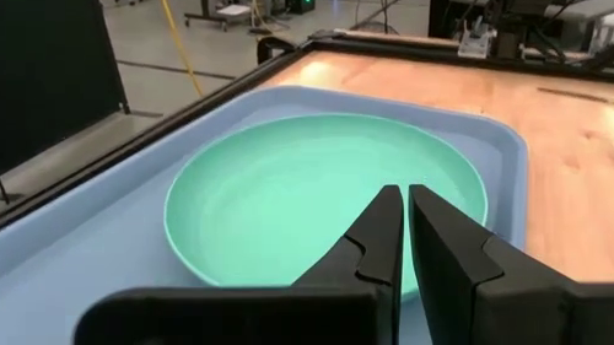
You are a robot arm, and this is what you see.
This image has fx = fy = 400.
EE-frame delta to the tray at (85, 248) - left by 23 centimetres, down by 14 centimetres, forward by 16 centimetres
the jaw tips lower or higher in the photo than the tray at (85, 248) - higher
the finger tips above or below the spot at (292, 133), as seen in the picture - below
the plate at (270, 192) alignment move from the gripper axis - left by 10 centimetres, down by 13 centimetres
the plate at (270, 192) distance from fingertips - 29 centimetres
